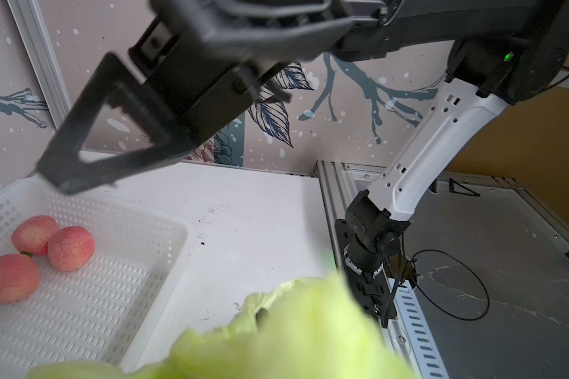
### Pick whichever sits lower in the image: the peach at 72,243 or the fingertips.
the fingertips

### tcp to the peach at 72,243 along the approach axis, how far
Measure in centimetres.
27.4 cm

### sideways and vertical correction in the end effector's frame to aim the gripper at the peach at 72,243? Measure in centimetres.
left: 28.5 cm, then down: 20.4 cm

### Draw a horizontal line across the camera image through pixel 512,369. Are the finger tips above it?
yes

